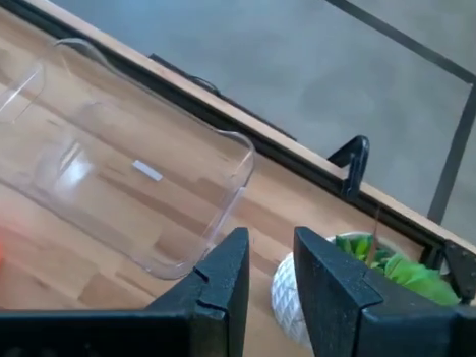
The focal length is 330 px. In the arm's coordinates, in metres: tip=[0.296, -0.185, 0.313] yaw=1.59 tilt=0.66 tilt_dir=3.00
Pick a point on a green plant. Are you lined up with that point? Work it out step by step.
Green plant: at (403, 271)
Going straight down, the gripper lands at: (220, 272)
Error right in the image ≈ 0.152 m
Error up in the image ≈ -0.003 m
Image right, in the arm's axes = (cos(yaw), sin(yaw)) = (cos(1.59), sin(1.59)) = (-0.019, 1.000)
Image up, in the arm's axes = (-sin(yaw), cos(yaw)) = (-1.000, -0.019)
Move = error right · image right + error up · image up = 0.152 · (-0.019, 1.000) + (-0.003) · (-1.000, -0.019) = (0.000, 0.152) m
New position = tip + move = (0.296, -0.185) + (0.000, 0.152) = (0.296, -0.033) m
Length of the move = √(0.000² + 0.152²) = 0.152 m
Lined up (within 0.02 m)? 0.152 ≥ 0.02, so no
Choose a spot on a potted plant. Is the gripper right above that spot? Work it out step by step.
Potted plant: at (421, 279)
Going straight down, the gripper lands at: (220, 272)
Error right in the image ≈ 0.166 m
Error up in the image ≈ -0.010 m
Image right, in the arm's axes = (cos(yaw), sin(yaw)) = (cos(1.59), sin(1.59)) = (-0.019, 1.000)
Image up, in the arm's axes = (-sin(yaw), cos(yaw)) = (-1.000, -0.019)
Move = error right · image right + error up · image up = 0.166 · (-0.019, 1.000) + (-0.010) · (-1.000, -0.019) = (0.007, 0.166) m
New position = tip + move = (0.296, -0.185) + (0.007, 0.166) = (0.303, -0.019) m
Length of the move = √(0.007² + 0.166²) = 0.166 m
Lined up (within 0.02 m)? 0.166 ≥ 0.02, so no
